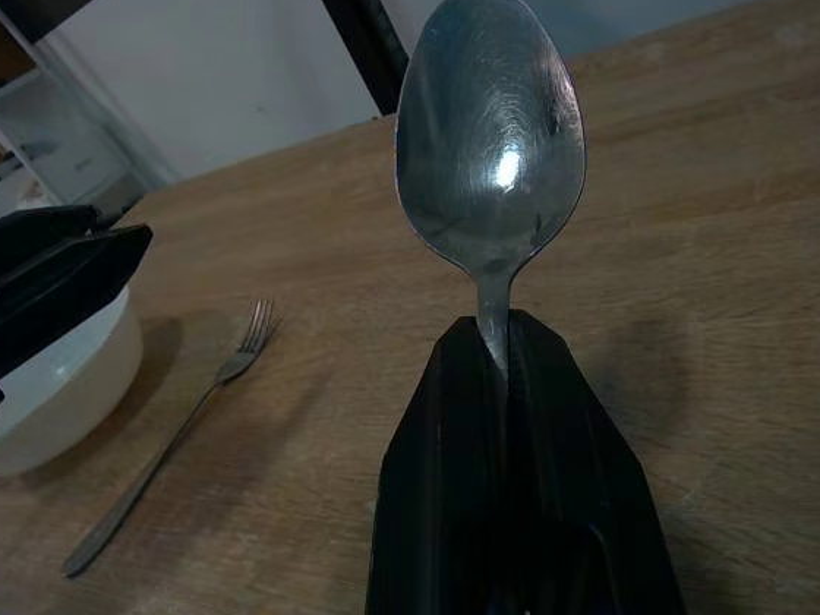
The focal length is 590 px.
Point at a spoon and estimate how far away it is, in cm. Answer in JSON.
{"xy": [489, 132], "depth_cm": 12.2}
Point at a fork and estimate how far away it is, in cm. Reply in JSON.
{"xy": [176, 440], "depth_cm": 32.7}
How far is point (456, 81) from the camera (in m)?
0.12
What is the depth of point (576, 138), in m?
0.12
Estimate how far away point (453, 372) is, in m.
0.09
